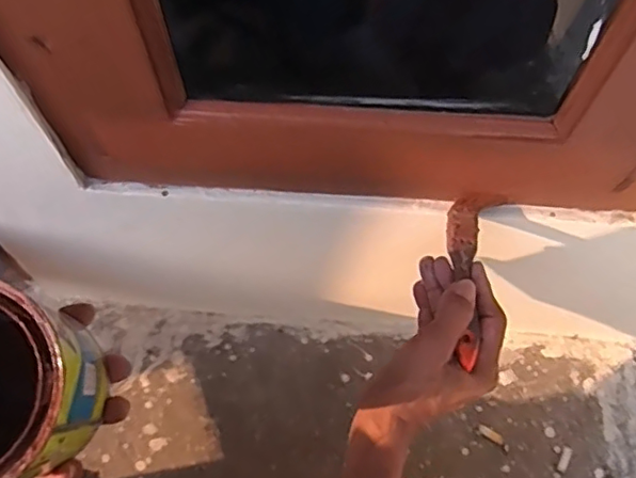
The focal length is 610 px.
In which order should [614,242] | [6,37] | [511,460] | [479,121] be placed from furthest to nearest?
[511,460], [614,242], [479,121], [6,37]

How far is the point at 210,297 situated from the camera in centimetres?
74.2

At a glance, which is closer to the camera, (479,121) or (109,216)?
(479,121)

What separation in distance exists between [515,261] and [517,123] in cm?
20.2

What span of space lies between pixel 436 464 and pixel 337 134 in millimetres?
438

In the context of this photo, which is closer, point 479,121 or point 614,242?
point 479,121

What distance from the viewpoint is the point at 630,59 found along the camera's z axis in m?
0.352

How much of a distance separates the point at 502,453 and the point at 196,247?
16.96 inches

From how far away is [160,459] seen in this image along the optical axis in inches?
28.44

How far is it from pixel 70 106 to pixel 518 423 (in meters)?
0.599

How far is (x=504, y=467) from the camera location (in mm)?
718

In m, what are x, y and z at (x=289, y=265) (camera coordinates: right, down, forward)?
(-0.030, 0.027, 0.642)

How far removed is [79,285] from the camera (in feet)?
2.371

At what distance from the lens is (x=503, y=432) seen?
0.728m

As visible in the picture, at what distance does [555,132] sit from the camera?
0.420 m

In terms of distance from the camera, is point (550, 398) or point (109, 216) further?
point (550, 398)

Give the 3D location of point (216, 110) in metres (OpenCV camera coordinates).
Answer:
(-0.073, -0.092, 0.437)

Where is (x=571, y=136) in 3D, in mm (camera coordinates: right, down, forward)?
(174, -71, 421)

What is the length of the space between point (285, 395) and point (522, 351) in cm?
29.7

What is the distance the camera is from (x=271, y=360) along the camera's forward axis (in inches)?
29.74

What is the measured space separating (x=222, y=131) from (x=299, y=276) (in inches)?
9.88

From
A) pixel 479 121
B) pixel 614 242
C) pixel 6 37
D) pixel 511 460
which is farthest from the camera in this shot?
pixel 511 460

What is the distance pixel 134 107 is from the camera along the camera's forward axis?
1.384 feet
